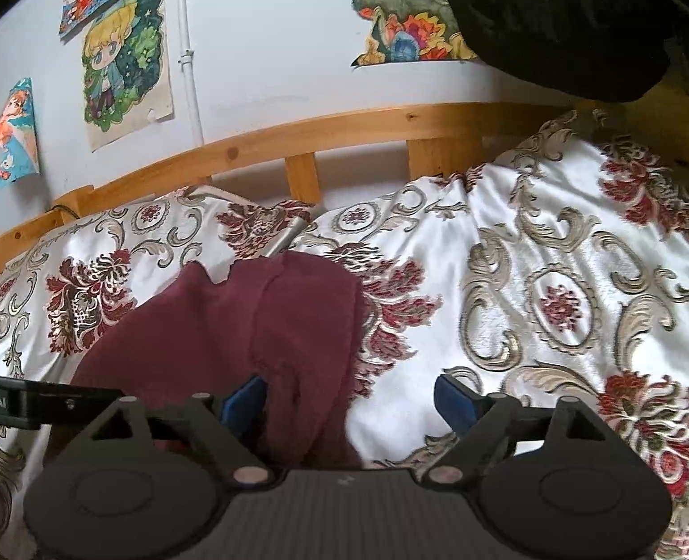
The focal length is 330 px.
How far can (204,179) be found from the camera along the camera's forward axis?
0.523 m

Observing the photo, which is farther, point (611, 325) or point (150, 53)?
point (150, 53)

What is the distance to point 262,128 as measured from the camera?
490mm

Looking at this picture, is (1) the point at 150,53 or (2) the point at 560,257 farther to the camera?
(1) the point at 150,53

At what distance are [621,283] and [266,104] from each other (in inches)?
22.94

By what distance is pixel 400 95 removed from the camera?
0.498m

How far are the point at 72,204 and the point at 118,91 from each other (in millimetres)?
266

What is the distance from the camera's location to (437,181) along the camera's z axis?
0.442 m

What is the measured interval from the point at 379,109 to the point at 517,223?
283 millimetres

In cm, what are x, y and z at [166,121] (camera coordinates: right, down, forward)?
(-35.6, -32.4, 54.2)

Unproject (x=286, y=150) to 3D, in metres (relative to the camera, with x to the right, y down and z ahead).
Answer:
(-0.092, -0.206, 0.493)

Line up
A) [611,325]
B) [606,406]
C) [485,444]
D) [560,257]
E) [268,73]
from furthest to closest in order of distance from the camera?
[268,73]
[560,257]
[611,325]
[606,406]
[485,444]

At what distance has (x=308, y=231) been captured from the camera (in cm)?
42.4

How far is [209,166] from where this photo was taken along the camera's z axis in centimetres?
51.3

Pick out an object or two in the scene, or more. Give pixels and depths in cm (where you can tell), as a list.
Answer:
- garment (238,329)
- bedspread (547,280): 24.7 cm

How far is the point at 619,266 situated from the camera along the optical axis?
209mm

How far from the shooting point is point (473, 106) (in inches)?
17.11

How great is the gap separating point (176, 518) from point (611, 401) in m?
0.236
